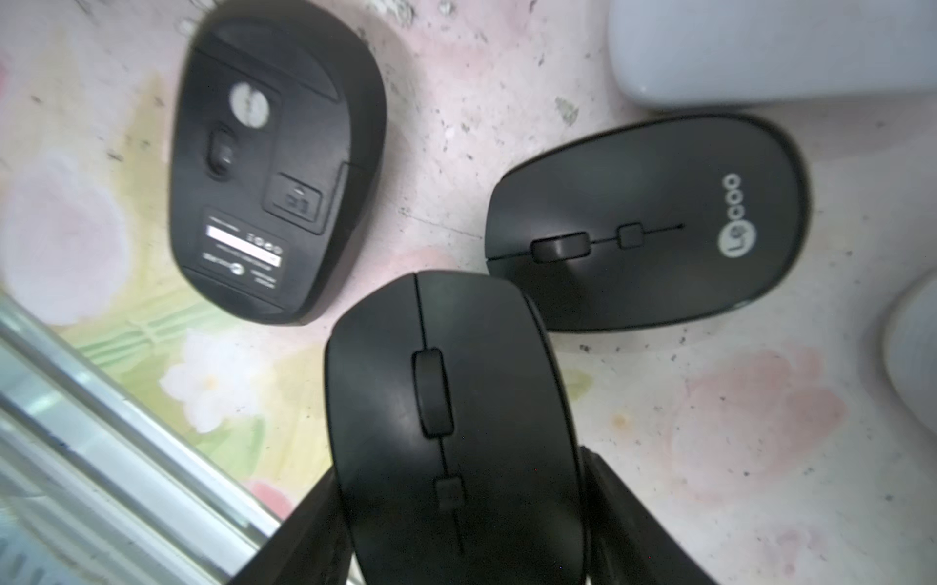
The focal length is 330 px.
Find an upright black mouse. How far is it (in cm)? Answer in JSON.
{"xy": [445, 395], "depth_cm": 7.1}
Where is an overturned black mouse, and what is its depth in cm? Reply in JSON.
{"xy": [274, 167], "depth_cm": 9.7}
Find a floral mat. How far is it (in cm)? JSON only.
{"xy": [710, 430], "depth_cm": 12.9}
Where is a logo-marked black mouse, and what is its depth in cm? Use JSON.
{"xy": [649, 223], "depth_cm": 9.1}
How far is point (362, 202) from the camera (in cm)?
10.5
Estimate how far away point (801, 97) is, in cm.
9.2
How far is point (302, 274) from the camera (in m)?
0.109
